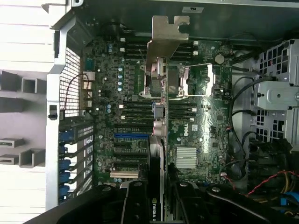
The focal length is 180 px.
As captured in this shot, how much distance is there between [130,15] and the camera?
0.297 m

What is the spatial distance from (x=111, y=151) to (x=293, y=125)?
339mm

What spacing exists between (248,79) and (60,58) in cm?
36.6

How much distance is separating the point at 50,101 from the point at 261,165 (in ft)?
1.156

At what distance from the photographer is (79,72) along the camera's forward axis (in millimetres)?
340

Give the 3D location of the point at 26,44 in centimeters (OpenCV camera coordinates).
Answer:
(-26.7, -15.2, 39.7)

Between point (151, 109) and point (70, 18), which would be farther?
point (151, 109)

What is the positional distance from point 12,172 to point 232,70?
1.762 feet

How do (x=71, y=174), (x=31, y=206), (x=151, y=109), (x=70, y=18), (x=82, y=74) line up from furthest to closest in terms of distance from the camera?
(x=31, y=206) > (x=151, y=109) > (x=82, y=74) > (x=71, y=174) > (x=70, y=18)

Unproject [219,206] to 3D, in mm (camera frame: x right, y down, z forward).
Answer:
(36, 48, 94)

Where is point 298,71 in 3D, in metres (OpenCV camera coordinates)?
(0.254, -0.072, 0.309)

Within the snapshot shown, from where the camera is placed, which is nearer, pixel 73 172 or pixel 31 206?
pixel 73 172

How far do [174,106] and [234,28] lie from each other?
178 mm

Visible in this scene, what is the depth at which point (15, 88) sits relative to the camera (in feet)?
1.278

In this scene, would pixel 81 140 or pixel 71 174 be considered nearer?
pixel 71 174

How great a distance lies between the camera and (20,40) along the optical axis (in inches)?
15.63

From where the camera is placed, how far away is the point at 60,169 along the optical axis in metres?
0.260

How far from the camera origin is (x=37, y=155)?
37.1 cm

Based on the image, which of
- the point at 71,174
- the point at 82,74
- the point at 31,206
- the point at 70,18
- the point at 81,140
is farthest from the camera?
the point at 31,206

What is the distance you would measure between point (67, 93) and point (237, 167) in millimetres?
354

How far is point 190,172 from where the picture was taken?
38.8 centimetres

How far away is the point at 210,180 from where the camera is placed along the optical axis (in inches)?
15.05

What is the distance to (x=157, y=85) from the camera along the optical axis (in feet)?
1.246
